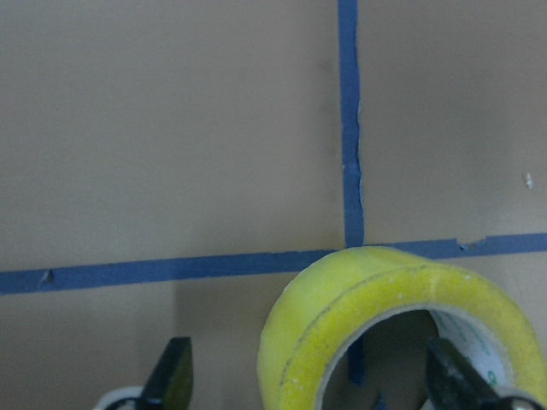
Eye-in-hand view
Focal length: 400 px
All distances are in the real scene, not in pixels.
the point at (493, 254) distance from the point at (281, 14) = 164 millimeters.
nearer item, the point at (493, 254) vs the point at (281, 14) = The point at (281, 14).
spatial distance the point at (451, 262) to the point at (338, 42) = 126 millimeters.
